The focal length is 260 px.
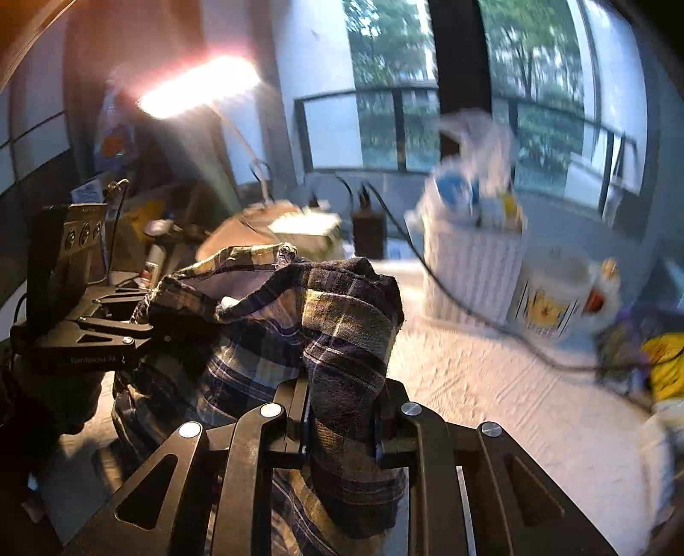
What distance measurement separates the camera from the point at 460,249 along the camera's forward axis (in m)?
0.199

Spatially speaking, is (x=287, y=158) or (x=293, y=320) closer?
(x=293, y=320)

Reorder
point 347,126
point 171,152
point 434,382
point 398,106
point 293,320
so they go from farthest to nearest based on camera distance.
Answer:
1. point 347,126
2. point 398,106
3. point 171,152
4. point 434,382
5. point 293,320

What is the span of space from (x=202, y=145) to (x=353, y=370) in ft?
1.323

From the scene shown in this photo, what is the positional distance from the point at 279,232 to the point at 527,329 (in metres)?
0.274

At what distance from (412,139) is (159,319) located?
186.4 cm

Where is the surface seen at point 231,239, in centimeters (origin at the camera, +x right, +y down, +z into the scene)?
(-15.4, -7.6, 35.2)

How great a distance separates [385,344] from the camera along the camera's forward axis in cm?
9.1

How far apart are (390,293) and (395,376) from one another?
0.157 metres

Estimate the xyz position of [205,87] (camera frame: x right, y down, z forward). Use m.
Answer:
(-0.139, -0.214, 0.186)

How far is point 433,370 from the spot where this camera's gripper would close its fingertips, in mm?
138

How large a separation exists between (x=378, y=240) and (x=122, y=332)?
0.284 m

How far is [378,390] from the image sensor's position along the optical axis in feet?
0.284

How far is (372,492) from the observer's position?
7.6cm

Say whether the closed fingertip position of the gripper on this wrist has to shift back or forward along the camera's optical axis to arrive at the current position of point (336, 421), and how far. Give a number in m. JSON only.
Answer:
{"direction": "back", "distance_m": 0.048}

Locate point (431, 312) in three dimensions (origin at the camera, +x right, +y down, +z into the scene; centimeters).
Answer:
(9.9, 2.1, 26.6)

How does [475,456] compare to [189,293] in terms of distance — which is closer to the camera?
[475,456]

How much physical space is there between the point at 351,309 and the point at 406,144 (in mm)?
1853

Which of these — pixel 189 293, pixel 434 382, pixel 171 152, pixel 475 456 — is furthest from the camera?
pixel 171 152

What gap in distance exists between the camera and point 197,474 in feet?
0.163

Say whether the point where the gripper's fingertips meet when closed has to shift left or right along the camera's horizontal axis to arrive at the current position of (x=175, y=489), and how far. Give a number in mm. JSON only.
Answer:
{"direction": "left", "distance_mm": 40}

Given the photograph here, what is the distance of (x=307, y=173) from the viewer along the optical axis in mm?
1976

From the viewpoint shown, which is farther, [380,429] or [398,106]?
[398,106]

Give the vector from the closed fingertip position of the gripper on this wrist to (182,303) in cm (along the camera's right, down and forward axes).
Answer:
(-9.9, -3.0, 1.6)

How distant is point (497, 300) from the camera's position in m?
0.217

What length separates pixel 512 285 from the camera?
20.4cm

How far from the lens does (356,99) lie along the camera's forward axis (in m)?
1.493
